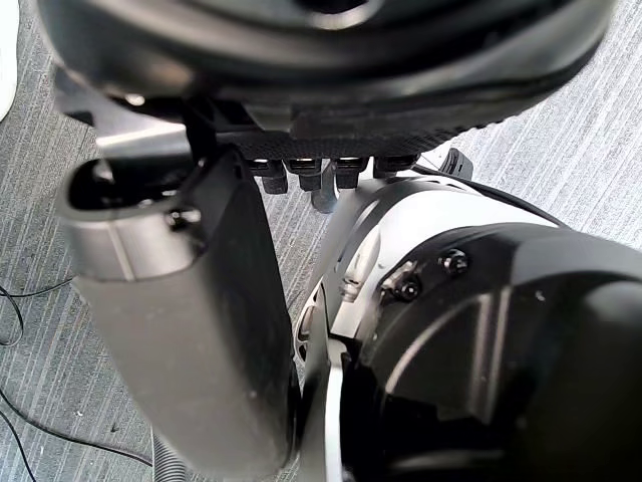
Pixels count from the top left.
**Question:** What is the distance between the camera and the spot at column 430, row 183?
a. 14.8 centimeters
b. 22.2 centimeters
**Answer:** a

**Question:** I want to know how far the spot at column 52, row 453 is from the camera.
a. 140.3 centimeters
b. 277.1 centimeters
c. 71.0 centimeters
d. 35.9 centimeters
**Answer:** c

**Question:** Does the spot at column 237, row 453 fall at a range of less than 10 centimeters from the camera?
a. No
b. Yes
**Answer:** b

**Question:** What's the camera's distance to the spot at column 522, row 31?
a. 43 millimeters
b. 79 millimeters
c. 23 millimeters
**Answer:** a

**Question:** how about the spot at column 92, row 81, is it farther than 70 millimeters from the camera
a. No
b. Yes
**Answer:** a

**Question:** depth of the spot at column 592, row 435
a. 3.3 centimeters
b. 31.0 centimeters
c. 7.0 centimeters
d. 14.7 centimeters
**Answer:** c

